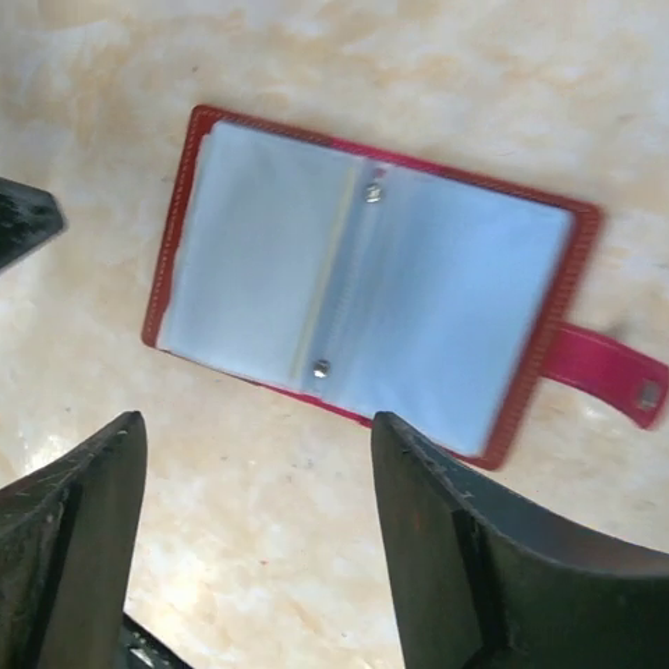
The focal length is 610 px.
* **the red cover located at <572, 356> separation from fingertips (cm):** 13
